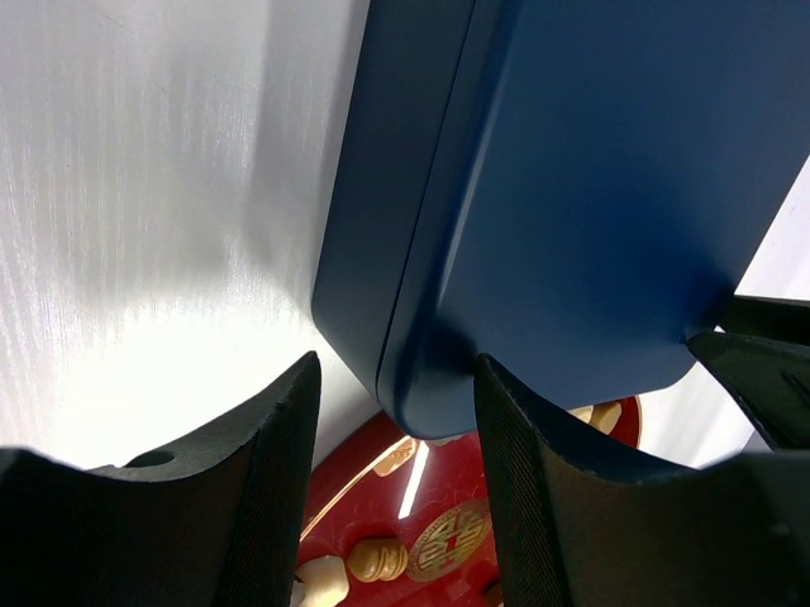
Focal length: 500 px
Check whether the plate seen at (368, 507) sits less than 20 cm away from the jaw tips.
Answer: Yes.
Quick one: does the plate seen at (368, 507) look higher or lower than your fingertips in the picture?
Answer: Lower.
